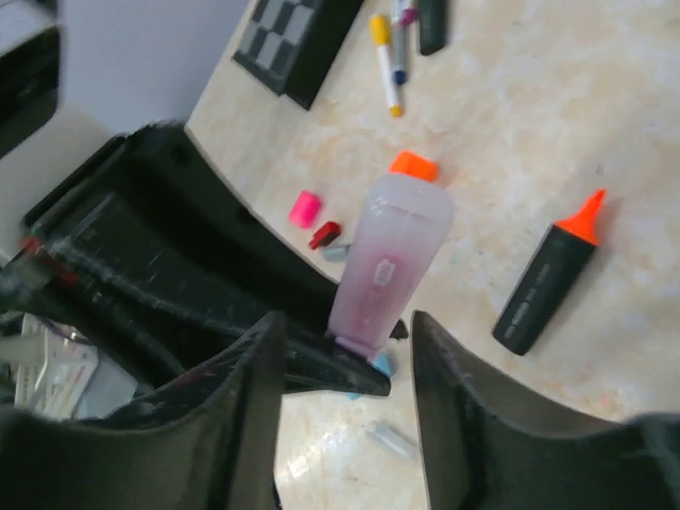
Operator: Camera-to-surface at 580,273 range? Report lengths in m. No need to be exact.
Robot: About 0.24 meters.
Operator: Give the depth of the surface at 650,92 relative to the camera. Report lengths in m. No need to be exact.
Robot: 0.23 meters from the camera.
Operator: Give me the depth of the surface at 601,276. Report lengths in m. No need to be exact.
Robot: That's 0.24 meters.
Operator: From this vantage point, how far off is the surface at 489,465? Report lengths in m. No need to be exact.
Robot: Roughly 0.06 meters from the viewpoint.
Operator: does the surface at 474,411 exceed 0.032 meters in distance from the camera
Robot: Yes
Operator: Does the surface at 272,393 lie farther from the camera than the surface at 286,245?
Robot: No
